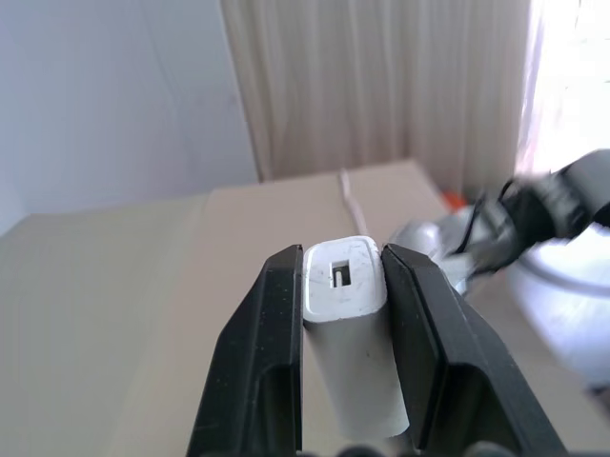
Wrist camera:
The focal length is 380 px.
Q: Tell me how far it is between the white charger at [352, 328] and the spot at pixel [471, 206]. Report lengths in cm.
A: About 32.8 cm, straight-line.
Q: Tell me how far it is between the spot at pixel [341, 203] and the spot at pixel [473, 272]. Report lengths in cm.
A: About 33.2 cm, straight-line.
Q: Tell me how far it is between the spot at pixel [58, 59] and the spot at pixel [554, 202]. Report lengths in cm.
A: About 109.0 cm, straight-line.
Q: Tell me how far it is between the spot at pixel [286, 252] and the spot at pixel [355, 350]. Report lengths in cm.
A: About 2.8 cm, straight-line.
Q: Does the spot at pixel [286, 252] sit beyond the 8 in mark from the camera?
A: No.
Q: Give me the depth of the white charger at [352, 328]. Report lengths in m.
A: Looks like 0.082 m.
